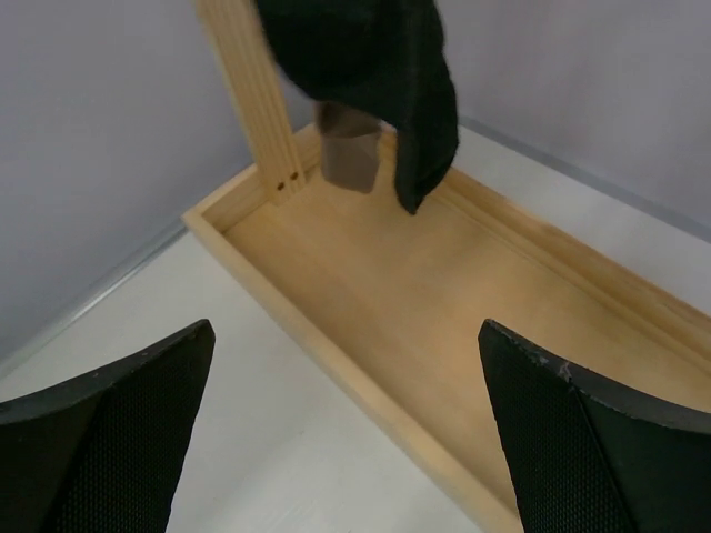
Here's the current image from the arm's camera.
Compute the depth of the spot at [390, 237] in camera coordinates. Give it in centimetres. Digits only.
47.0
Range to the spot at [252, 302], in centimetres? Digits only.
45.0
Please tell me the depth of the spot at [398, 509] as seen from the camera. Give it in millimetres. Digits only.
335
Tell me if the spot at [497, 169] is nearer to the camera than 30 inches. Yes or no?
Yes.
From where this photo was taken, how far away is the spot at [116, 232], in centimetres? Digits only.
52.7
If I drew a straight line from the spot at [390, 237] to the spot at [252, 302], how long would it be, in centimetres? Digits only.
16.1
